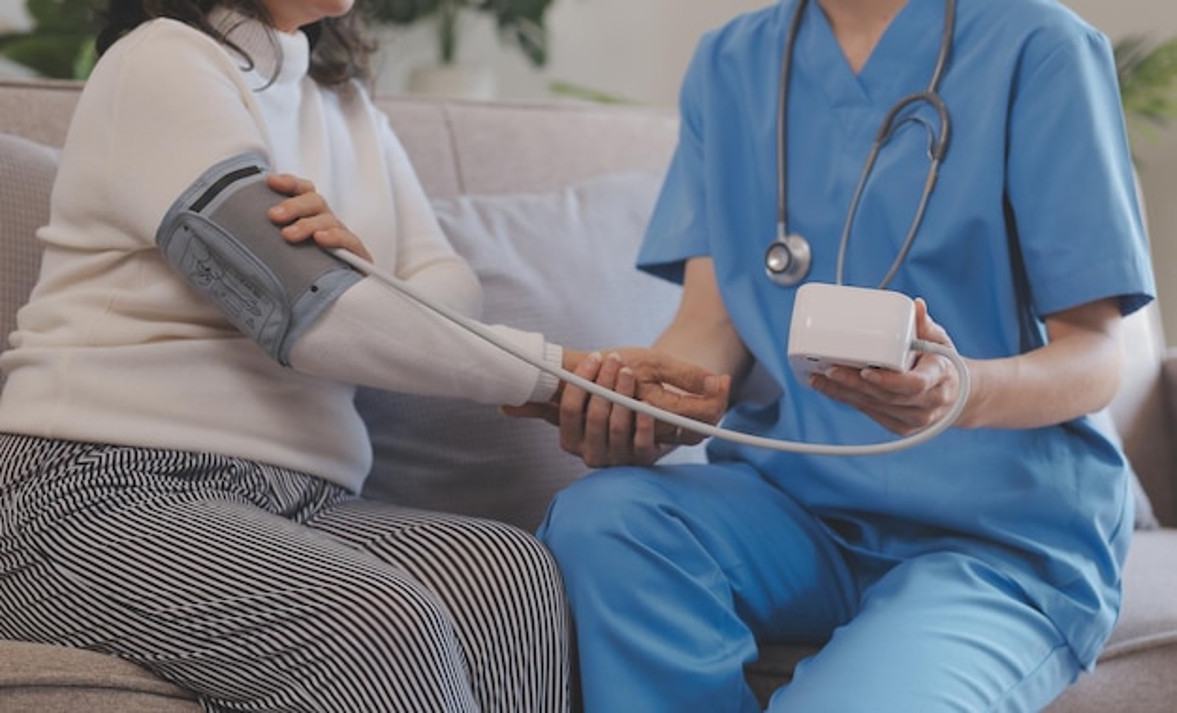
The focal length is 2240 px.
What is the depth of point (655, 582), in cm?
171.7
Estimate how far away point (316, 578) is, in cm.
162.6
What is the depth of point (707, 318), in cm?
200.0
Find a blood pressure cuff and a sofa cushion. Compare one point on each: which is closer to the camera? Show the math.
Blood pressure cuff: pixel (251, 256), depth ≈ 172.3 cm
Sofa cushion: pixel (534, 294), depth ≈ 222.0 cm
Compare the depths: 172.3 < 222.0
Closer: blood pressure cuff
